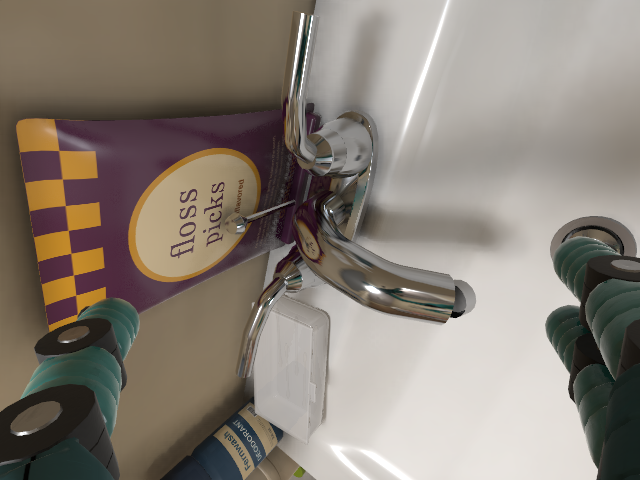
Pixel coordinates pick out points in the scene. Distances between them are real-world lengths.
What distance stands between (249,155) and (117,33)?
0.338 feet

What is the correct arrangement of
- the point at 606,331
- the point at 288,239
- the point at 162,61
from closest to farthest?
the point at 606,331, the point at 162,61, the point at 288,239

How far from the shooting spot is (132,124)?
0.650 feet

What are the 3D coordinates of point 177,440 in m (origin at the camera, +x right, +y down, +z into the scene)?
(-0.156, 0.219, 0.427)

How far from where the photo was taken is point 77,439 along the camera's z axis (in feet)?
0.235

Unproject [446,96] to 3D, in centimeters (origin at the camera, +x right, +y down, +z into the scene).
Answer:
(9.1, -10.3, 28.0)

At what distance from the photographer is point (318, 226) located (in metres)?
0.265

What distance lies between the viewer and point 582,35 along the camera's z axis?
26.9 cm

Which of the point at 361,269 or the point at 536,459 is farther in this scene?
the point at 536,459

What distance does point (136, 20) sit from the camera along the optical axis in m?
0.197

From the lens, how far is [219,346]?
411 millimetres

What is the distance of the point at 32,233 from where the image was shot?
20.1cm

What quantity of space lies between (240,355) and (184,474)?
0.589 ft

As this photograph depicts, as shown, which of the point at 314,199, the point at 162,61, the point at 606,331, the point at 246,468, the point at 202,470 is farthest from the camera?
the point at 246,468

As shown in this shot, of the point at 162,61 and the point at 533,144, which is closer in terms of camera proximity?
the point at 162,61

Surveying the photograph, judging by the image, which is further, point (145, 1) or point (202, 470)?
point (202, 470)

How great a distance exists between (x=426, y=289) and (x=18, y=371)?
0.246 m

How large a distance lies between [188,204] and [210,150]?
0.120 ft

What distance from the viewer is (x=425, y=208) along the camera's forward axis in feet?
1.093

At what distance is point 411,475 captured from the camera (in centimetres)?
42.8

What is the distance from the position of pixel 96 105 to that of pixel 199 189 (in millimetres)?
71

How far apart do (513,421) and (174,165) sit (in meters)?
0.389

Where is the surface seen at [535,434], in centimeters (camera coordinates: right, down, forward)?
(20.7, 18.7, 37.6)
